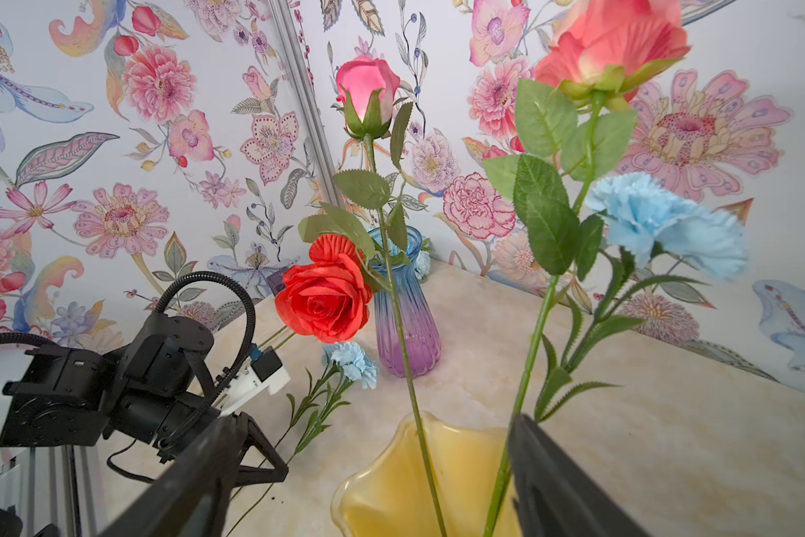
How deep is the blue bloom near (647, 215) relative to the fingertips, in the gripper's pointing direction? 9.0 cm.
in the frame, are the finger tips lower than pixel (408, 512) No.
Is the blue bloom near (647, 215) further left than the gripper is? No.
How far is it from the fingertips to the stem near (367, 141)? 22.3 cm.
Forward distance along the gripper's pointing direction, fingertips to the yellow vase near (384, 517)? 7.0 cm.
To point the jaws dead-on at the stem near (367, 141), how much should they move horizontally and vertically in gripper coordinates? Left by 0.6 cm; up by 3.6 cm.
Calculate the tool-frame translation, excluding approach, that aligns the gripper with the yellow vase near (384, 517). Right by 0.8 cm; down by 17.3 cm.
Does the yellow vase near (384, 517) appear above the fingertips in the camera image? No.
